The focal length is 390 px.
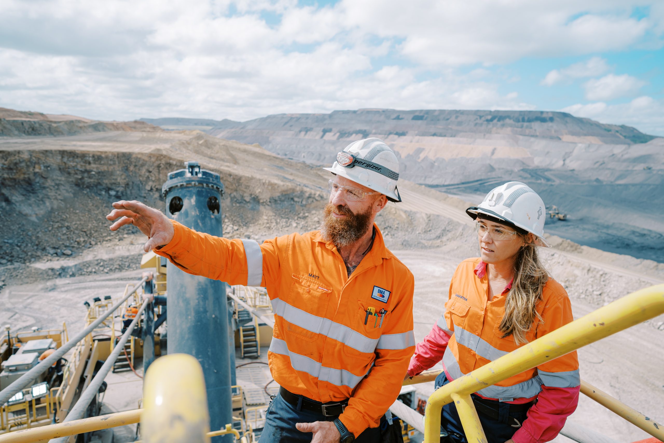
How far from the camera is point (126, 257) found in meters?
20.5

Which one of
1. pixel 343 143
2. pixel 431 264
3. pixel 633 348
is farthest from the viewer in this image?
pixel 343 143

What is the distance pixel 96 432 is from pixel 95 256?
45.9 ft

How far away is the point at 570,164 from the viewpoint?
2224 inches

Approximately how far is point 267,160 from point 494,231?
38480 mm

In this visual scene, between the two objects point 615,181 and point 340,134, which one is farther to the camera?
point 340,134

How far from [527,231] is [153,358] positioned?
7.64 metres

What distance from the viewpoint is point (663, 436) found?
6.01ft

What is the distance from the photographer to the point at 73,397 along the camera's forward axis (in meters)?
8.55

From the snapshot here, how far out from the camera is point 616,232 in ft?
96.4

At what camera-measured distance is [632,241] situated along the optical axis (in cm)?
2722

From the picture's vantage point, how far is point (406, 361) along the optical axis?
228cm

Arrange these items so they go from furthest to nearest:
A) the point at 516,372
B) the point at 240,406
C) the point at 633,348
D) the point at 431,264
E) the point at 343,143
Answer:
1. the point at 343,143
2. the point at 431,264
3. the point at 633,348
4. the point at 240,406
5. the point at 516,372

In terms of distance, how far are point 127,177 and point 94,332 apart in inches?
601

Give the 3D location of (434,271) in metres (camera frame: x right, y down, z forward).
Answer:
(5.57, 2.71, 21.12)

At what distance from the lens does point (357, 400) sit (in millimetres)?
2121

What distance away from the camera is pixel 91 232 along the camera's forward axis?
71.7ft

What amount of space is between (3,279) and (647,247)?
1456 inches

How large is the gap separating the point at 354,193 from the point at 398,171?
1.03 feet

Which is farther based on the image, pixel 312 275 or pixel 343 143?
pixel 343 143

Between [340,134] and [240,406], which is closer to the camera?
[240,406]

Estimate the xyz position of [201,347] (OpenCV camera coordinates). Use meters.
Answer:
(-1.46, 1.40, 4.34)

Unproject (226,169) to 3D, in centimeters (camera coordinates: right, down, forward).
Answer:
(-744, -363, 2747)
